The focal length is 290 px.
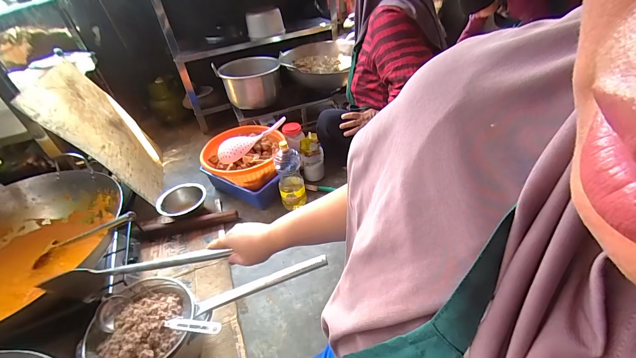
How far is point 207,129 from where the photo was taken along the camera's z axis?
1.861 m

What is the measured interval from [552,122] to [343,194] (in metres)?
0.331

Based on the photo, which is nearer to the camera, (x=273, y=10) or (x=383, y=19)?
(x=383, y=19)

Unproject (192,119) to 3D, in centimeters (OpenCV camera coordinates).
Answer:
(-78.1, -37.4, 182.2)

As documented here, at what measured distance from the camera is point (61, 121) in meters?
1.017

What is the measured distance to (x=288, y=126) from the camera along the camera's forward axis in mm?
1326

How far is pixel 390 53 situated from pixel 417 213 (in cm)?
72.2

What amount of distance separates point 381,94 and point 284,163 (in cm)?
44.0

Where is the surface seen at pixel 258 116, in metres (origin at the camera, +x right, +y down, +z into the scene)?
(-0.299, -0.313, 1.457)

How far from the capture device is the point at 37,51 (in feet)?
5.183

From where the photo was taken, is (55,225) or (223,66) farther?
(223,66)

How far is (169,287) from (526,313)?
0.929 m

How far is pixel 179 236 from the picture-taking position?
1.171 meters

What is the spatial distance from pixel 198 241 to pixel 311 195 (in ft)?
1.605

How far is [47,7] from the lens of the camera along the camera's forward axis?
1.406 metres

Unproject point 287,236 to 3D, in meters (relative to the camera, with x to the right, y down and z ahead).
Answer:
(-0.050, 0.096, 0.484)

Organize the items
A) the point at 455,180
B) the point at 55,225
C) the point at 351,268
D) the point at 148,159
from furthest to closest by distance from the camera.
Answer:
the point at 148,159 → the point at 55,225 → the point at 351,268 → the point at 455,180

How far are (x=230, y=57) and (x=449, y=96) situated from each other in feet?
5.655

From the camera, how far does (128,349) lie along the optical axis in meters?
0.696

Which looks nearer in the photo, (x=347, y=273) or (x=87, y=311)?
(x=347, y=273)

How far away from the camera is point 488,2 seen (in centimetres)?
156.7

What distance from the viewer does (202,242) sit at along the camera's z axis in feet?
3.752

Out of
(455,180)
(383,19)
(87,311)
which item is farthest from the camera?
(87,311)
